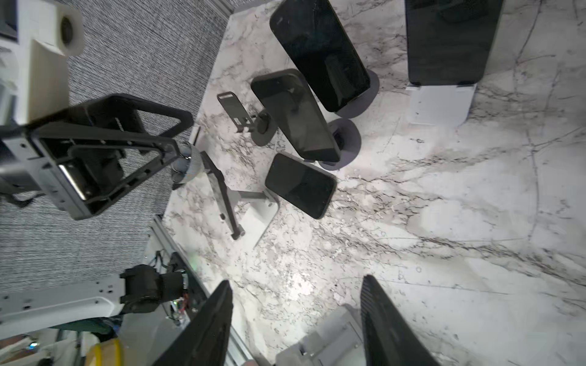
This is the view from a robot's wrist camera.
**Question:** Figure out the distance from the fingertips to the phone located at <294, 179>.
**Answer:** I estimate 29.5 cm.

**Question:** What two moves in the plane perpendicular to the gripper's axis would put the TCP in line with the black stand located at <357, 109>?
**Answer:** To center the black stand located at <357, 109> on the tool axis, the gripper moves 12.4 cm to the right and 2.6 cm up.

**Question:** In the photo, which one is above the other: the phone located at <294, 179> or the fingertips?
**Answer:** In the photo, the phone located at <294, 179> is above the fingertips.

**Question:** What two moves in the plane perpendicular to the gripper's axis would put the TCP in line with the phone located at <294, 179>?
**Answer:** To center the phone located at <294, 179> on the tool axis, the gripper moves 2.1 cm to the right and 9.3 cm down.

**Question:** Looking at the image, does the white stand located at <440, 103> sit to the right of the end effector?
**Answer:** yes

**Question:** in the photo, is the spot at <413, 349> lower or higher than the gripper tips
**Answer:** The spot at <413, 349> is lower in the photo.

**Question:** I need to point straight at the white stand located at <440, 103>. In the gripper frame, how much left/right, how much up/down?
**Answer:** It's 20.2 cm to the right and 4.7 cm up in the gripper's frame.

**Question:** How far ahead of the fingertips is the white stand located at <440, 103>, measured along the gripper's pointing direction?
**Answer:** It's 20.8 cm.

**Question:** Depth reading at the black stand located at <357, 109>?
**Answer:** That's 33.9 cm.

